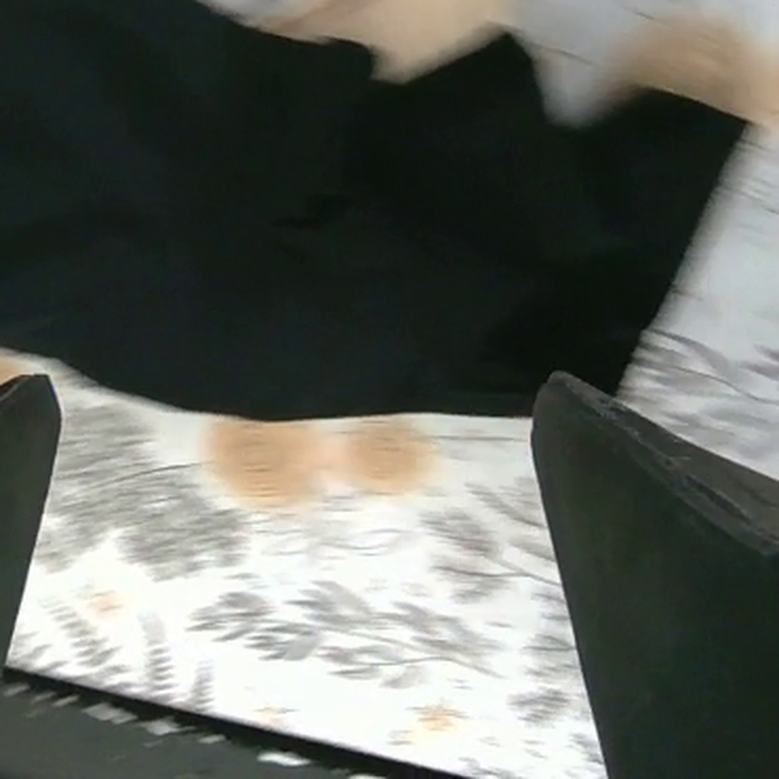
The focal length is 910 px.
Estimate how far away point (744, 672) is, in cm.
7.9
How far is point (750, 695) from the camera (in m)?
0.078
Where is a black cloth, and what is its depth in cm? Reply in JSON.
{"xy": [127, 188], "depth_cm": 29.0}
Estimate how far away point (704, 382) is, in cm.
26.9
